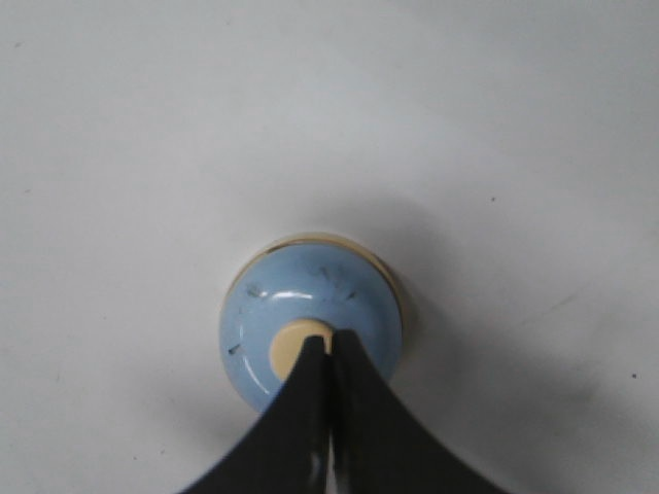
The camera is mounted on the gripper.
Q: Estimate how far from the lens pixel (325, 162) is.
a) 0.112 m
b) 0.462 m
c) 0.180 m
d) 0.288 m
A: c
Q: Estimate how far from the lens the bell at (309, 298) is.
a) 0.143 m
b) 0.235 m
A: a
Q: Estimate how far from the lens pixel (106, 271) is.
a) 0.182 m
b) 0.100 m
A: a
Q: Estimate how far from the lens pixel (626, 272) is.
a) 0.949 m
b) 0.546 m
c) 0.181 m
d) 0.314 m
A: c
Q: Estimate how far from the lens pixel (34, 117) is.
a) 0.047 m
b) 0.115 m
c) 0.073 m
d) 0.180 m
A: d
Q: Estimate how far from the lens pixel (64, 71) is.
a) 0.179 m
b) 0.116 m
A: a
